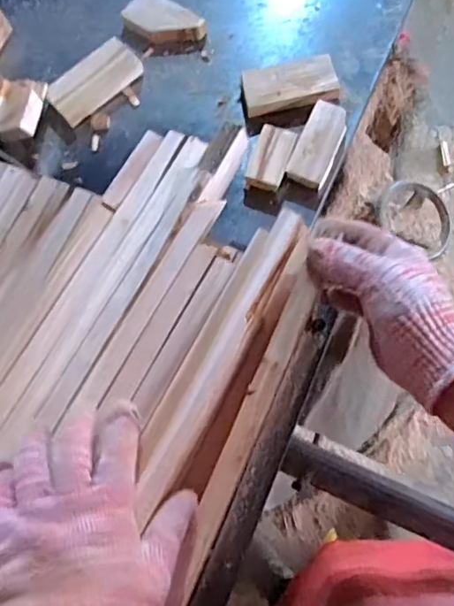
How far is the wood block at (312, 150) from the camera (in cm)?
56.0
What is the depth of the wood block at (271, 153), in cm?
55.7
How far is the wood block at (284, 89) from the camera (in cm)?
58.7
